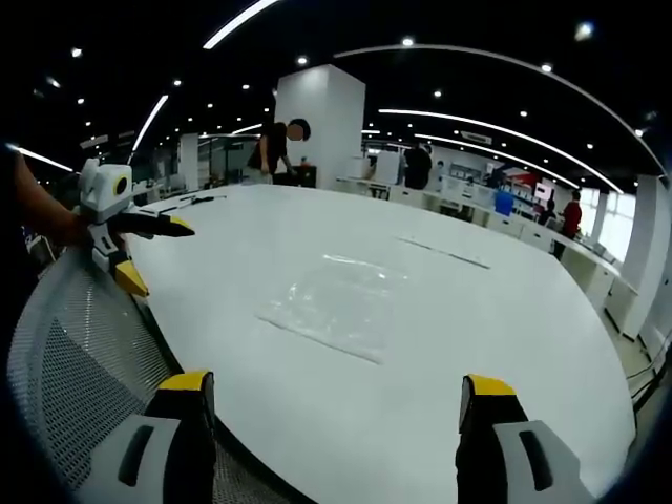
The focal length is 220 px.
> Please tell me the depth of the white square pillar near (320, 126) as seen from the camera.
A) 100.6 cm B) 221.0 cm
B) 221.0 cm
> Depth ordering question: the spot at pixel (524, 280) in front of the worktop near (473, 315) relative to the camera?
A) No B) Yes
A) No
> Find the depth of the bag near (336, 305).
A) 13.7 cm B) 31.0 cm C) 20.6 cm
B) 31.0 cm
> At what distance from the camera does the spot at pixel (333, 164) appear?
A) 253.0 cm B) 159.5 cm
A) 253.0 cm
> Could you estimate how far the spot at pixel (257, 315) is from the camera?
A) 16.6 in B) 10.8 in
B) 10.8 in
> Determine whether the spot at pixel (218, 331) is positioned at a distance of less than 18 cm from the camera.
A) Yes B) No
B) No
